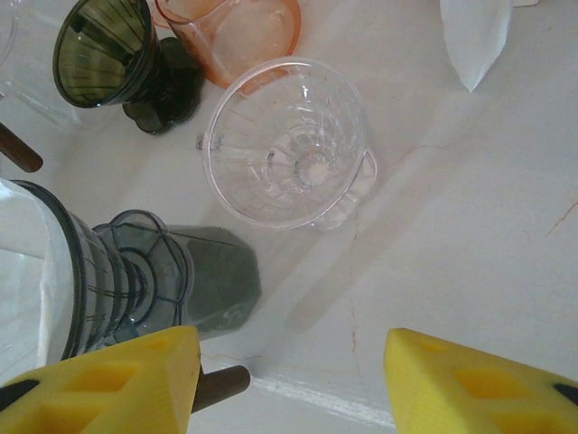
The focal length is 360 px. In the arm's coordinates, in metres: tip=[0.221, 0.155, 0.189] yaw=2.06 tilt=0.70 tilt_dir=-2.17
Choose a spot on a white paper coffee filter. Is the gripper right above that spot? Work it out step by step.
White paper coffee filter: pixel (47, 329)
Where the gripper would land: (380, 297)
Offset right in the picture ≈ -0.096 m
Offset up in the picture ≈ -0.004 m
Picture right, in the arm's axes = (cos(yaw), sin(yaw)) = (cos(2.06), sin(2.06)) = (-0.470, 0.883)
Picture up, in the arm's axes = (-sin(yaw), cos(yaw)) = (-0.883, -0.470)
Move = offset right * picture right + offset up * picture up = -0.096 * (-0.470, 0.883) + (-0.004) * (-0.883, -0.470) = (0.049, -0.083) m
Goal = tip + move = (0.221, 0.155) + (0.049, -0.083) = (0.270, 0.072) m
Length of the move = sqrt(0.049^2 + (-0.083)^2) = 0.096 m
Lined up (within 0.02 m)? 0.096 >= 0.02, so no
